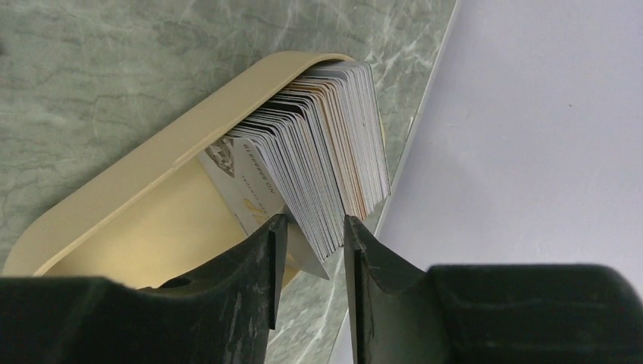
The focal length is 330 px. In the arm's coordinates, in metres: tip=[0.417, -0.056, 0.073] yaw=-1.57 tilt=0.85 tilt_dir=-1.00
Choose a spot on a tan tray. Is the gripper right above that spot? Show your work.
Tan tray: at (152, 174)
Going straight down, the gripper lands at: (308, 217)
Offset right in the picture ≈ -0.055 m
Offset up in the picture ≈ 0.032 m
Picture right, in the arm's axes = (cos(yaw), sin(yaw)) = (cos(-1.57), sin(-1.57)) = (0.001, -1.000)
Picture up, in the arm's axes = (-sin(yaw), cos(yaw)) = (1.000, 0.001)
Move = offset right × picture right + offset up × picture up = -0.055 × (0.001, -1.000) + 0.032 × (1.000, 0.001) = (0.032, 0.055) m
Target = tip + move = (0.417, -0.056) + (0.032, 0.055) = (0.449, -0.001) m
Length of the move = √(0.032² + 0.055²) = 0.064 m
Lined up (within 0.02 m)? 0.064 ≥ 0.02, so no
